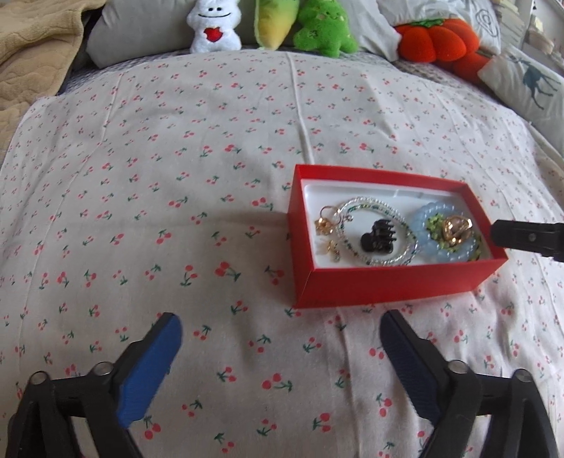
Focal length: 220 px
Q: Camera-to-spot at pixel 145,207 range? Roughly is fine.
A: 22 centimeters.
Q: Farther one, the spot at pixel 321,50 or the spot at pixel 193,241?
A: The spot at pixel 321,50.
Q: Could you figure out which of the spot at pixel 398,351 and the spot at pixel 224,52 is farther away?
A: The spot at pixel 224,52.
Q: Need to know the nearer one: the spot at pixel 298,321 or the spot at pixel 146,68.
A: The spot at pixel 298,321.
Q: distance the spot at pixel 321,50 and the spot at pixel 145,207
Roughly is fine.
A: 55 centimeters.
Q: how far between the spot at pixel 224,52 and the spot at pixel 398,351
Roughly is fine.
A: 50 centimeters.
